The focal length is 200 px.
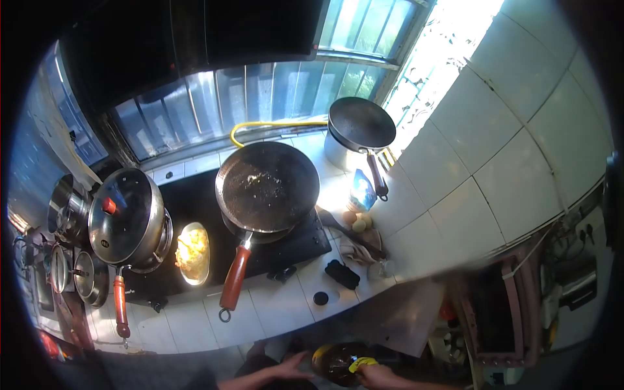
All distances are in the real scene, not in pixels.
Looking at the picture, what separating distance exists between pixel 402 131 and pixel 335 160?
0.324 m

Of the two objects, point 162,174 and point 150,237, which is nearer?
point 150,237

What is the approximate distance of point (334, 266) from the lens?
56.8 cm

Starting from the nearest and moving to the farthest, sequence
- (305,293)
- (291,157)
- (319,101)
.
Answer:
(305,293) < (291,157) < (319,101)

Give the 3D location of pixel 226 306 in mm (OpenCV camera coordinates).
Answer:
(-166, 198, 310)

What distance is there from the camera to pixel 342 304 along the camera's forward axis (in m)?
0.547

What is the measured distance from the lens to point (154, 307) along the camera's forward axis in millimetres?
365

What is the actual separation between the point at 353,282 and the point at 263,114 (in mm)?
681

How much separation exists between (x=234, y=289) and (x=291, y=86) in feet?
2.268

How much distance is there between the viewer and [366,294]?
56.7 cm

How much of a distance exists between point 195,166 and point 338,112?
0.578m

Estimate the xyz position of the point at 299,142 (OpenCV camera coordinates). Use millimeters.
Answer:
(-65, -236, 789)

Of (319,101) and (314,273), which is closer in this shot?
(314,273)

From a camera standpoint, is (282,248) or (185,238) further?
(282,248)

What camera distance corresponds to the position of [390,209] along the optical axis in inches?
21.87

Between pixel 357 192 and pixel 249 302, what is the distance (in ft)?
1.518

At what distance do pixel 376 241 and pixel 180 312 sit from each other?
674 millimetres

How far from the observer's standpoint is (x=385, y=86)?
2.454 ft

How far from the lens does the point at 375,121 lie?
670 millimetres

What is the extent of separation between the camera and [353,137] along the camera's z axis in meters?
0.679

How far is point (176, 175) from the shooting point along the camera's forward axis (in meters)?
0.627

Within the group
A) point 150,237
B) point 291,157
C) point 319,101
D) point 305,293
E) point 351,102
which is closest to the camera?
point 150,237

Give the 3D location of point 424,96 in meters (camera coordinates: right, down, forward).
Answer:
(0.408, -0.391, 0.595)
